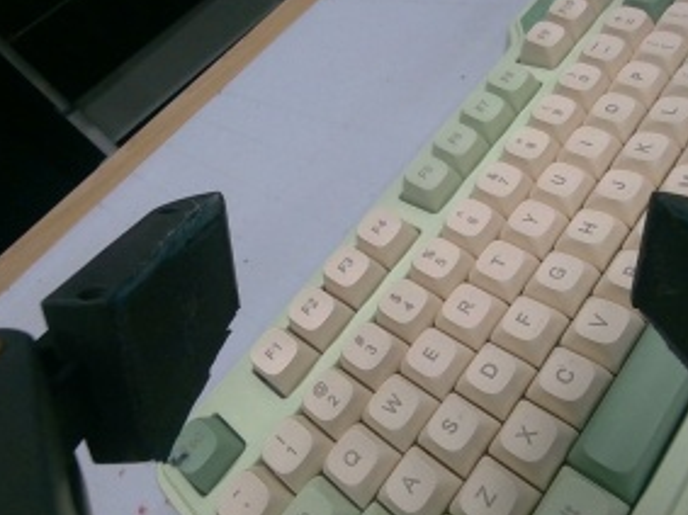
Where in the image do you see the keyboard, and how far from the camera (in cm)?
(526,231), 16.9 cm

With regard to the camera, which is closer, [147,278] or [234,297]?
[147,278]

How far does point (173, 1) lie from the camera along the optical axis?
158.3 centimetres

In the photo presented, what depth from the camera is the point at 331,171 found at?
29.3 centimetres

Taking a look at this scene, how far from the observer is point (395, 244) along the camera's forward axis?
0.189 metres

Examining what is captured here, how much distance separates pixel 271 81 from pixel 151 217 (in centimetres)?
32.0

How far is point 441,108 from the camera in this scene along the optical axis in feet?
0.927

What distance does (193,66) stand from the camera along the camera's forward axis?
65.86 inches

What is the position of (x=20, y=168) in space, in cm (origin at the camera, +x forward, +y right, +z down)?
(155.9, -87.8, -24.3)

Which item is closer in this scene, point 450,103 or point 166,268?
point 166,268

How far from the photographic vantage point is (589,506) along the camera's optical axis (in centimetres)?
11.8

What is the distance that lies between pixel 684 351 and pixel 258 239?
228 millimetres

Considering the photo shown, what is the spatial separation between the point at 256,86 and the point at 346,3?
0.333ft

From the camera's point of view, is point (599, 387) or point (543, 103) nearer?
point (599, 387)

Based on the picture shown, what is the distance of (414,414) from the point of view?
0.151m

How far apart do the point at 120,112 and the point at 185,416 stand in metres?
1.673

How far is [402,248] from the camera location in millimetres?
190

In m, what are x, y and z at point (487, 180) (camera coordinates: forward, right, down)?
(0.185, 0.052, -0.027)
